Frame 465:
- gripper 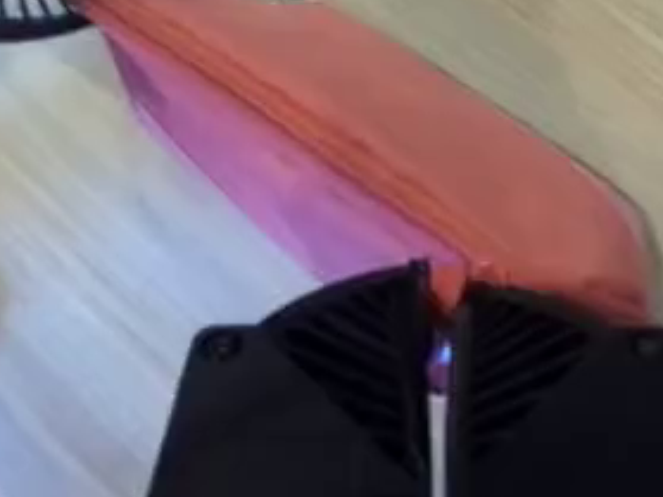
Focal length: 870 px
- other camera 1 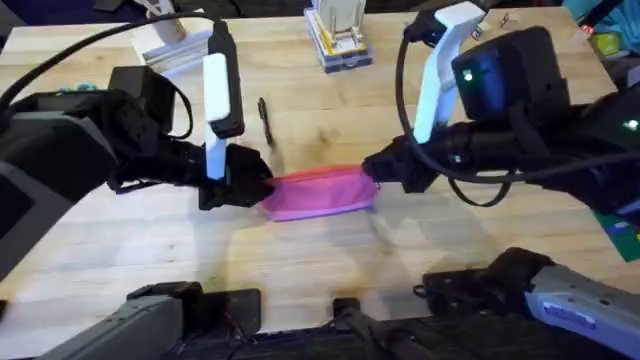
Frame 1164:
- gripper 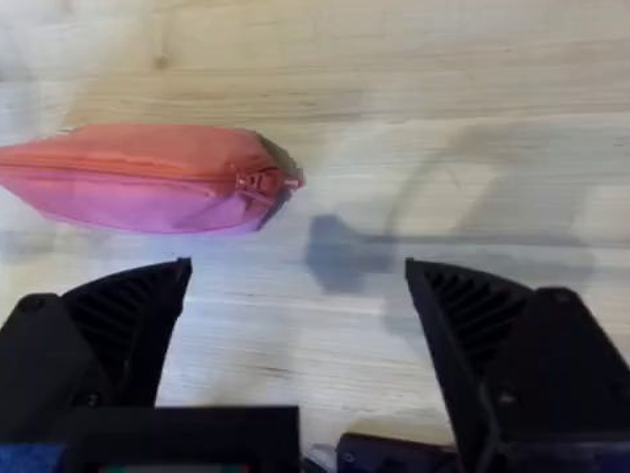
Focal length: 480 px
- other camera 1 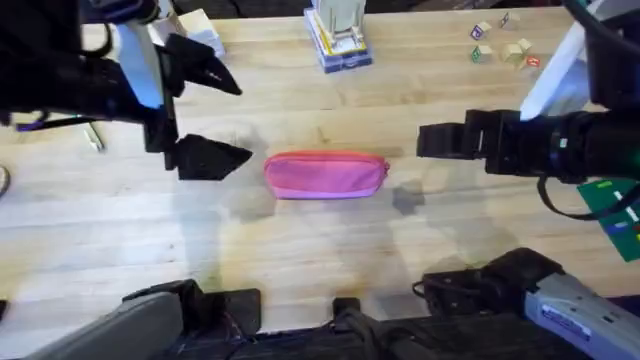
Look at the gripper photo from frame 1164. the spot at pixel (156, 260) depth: 16.2 inches
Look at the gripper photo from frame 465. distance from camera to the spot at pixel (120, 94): 15.3 inches
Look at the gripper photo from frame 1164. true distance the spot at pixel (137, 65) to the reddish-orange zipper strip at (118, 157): 5.2 inches
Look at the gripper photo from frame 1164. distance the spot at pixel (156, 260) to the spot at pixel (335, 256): 6.2 inches
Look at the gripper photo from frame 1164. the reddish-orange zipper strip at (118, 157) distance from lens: 11.8 inches
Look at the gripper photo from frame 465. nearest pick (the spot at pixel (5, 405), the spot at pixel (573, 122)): the spot at pixel (573, 122)
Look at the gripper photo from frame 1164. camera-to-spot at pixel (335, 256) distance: 14.7 inches
